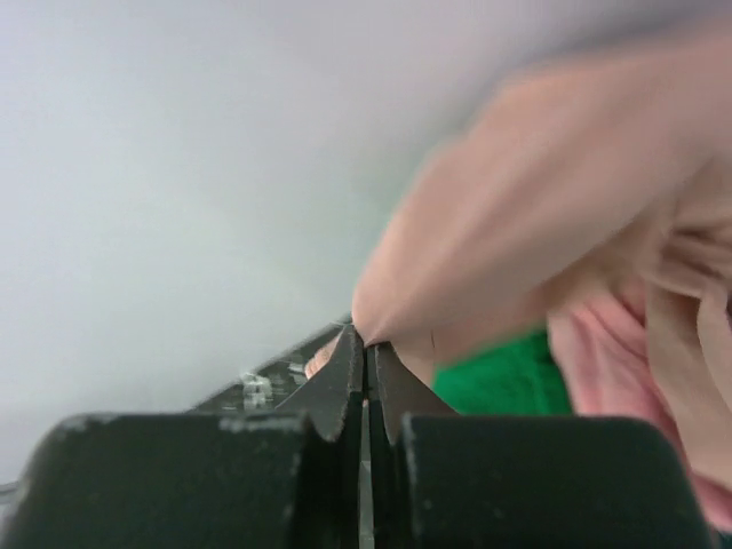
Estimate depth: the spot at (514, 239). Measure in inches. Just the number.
7.2
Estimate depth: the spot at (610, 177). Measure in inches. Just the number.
7.5
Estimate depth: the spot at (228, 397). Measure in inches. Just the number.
23.5
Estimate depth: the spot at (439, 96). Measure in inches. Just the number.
9.3
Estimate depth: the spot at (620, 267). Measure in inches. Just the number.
9.4
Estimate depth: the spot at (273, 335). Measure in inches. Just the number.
19.0
